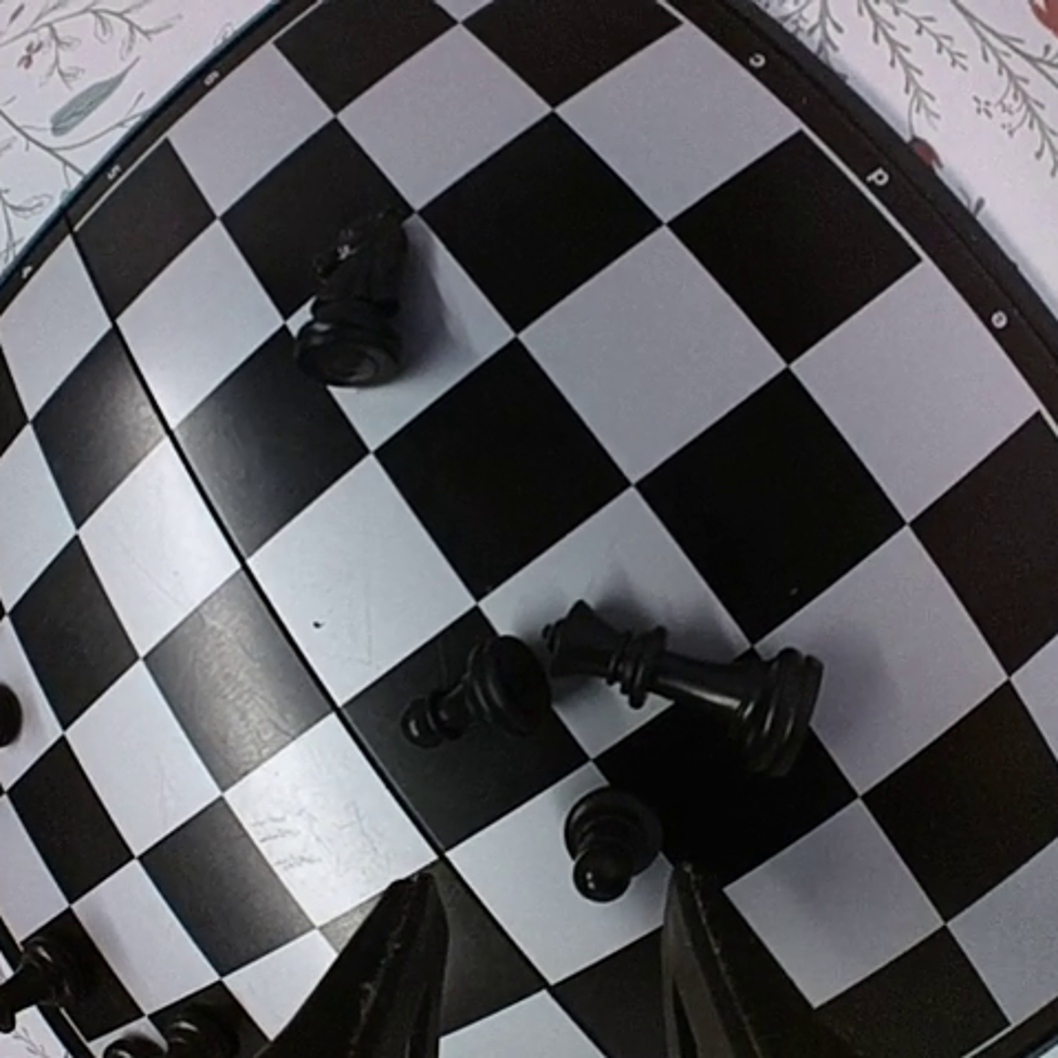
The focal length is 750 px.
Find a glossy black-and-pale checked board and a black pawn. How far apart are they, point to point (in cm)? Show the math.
Glossy black-and-pale checked board: pixel (719, 395), depth ≈ 11.6 cm
Black pawn: pixel (503, 688), depth ≈ 10.6 cm
Offset across the image ≈ 5.5 cm
Depth offset = 11.6 − 10.6 = 1.0 cm
Distance = √(offset across the image² + depth offset²) = √(5.5² + 1.0²) = 5.6 cm
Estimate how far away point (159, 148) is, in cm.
14.1
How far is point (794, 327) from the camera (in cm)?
11.4
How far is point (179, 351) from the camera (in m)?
0.14
